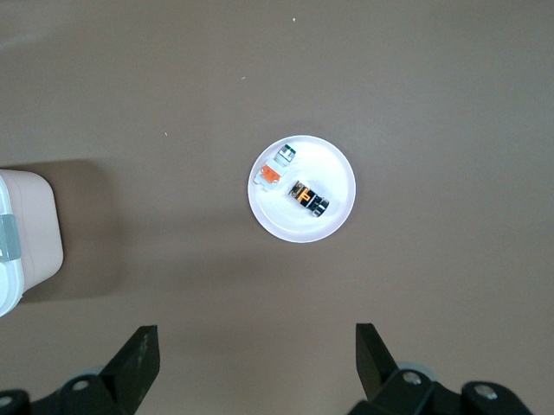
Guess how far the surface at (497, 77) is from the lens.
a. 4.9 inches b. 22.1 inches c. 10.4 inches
b
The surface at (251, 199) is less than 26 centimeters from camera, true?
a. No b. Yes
a
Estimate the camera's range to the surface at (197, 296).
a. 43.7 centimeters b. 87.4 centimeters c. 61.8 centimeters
c
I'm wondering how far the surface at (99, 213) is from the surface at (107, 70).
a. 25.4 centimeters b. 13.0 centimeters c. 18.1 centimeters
a
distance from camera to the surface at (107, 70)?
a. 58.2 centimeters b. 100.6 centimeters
a
